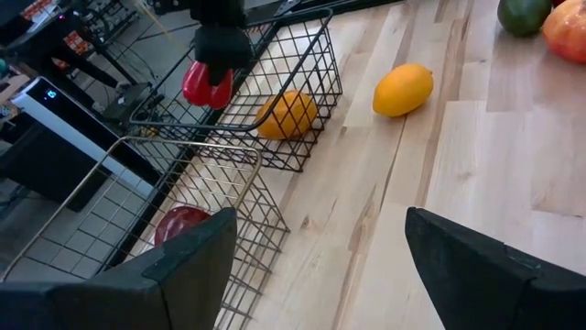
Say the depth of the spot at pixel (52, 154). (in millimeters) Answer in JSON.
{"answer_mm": 2184}
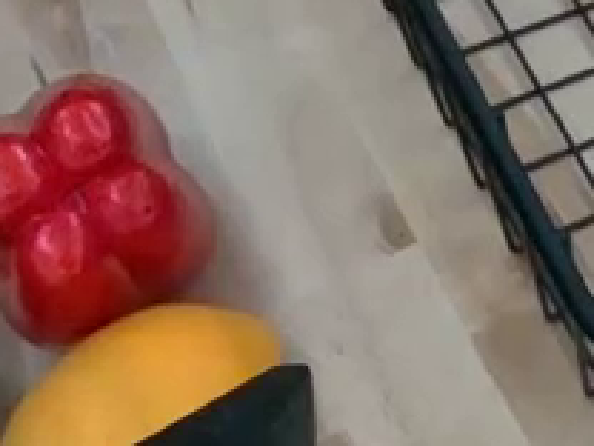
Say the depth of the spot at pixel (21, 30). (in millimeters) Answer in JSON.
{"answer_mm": 357}
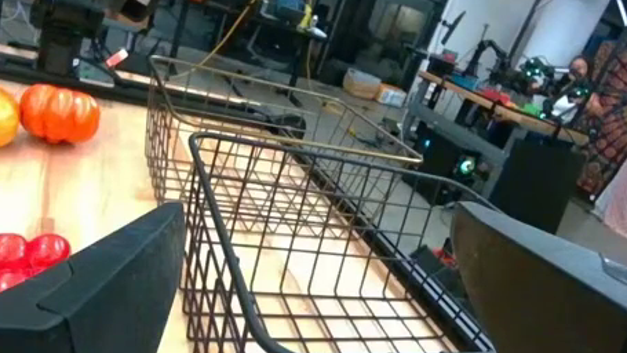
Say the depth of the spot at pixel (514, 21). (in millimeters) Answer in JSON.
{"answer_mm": 5406}
